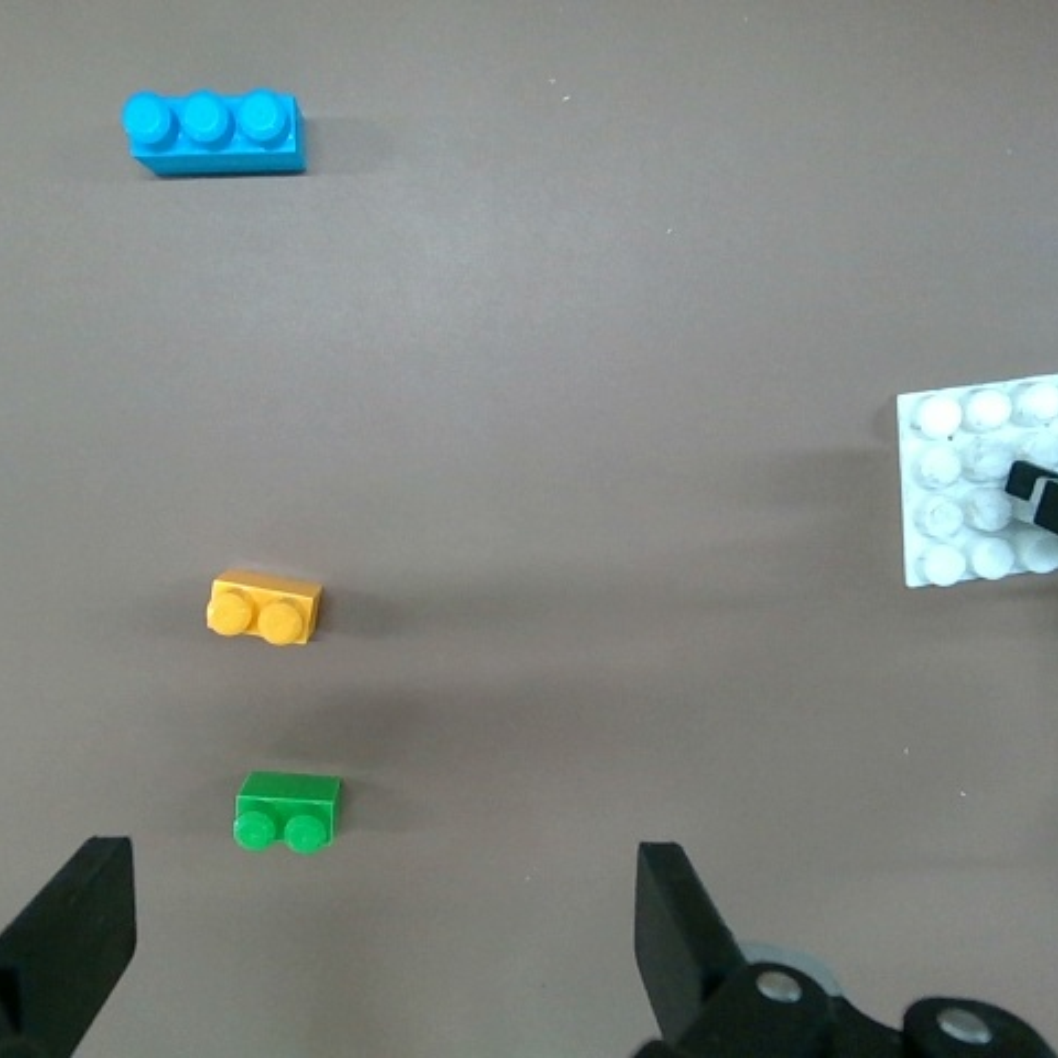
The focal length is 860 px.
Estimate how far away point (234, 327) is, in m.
0.537
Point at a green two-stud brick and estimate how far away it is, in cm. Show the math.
Pixel: (289, 810)
Opposite edges: (233, 808), (339, 816)
Span in the image = √((339 − 233)² + (816 − 808)²) = 106 px
Physical span ≈ 6.7 cm
Depth = focal length × physical span ÷ span in the image = 860 × 6.7 ÷ 106 = 54.4 cm
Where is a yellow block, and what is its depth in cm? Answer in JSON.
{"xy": [265, 609], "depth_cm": 51.5}
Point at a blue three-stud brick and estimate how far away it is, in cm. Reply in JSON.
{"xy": [214, 128], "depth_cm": 47.2}
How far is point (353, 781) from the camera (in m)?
0.586
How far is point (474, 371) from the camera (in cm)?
54.2
